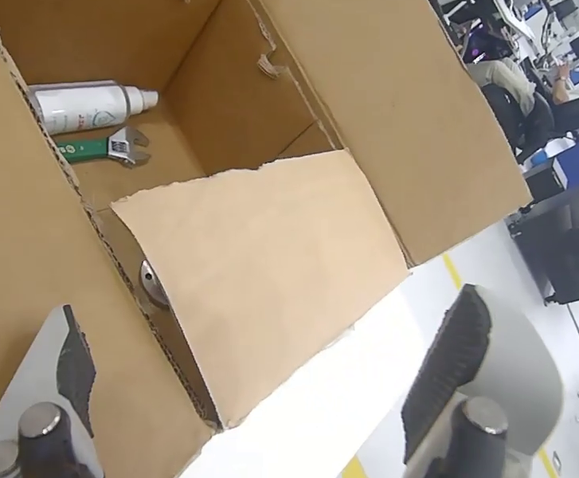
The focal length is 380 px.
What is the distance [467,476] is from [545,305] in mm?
3821

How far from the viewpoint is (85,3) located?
0.289 metres

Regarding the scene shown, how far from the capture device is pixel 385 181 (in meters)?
0.328

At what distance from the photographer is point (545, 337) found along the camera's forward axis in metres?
2.921

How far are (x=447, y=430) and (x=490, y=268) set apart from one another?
292.9 centimetres

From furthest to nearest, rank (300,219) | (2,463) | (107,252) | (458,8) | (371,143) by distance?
(458,8) → (371,143) → (300,219) → (107,252) → (2,463)

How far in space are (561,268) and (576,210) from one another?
47.7 centimetres

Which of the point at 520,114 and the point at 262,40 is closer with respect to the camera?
the point at 262,40

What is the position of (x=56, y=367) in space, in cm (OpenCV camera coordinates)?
(-5.9, 3.2, 8.9)

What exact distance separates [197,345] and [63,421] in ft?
0.303

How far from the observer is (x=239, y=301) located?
19.1cm

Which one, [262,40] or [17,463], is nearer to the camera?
[17,463]

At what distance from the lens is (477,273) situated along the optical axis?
2469 mm

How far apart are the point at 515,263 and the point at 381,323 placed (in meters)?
3.021

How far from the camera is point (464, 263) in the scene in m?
2.401

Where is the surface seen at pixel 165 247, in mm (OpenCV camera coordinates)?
(-60, 4, 179)

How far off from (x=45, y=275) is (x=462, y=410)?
0.144 metres

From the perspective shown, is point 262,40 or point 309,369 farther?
point 309,369

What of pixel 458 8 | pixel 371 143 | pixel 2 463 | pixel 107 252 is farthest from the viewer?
pixel 458 8

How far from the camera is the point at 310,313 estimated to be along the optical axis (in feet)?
0.736

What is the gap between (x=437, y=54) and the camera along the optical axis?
1.093 feet

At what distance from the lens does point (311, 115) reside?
0.333 metres

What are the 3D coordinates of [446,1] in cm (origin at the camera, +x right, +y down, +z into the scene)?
(104.6, -159.7, 275.6)
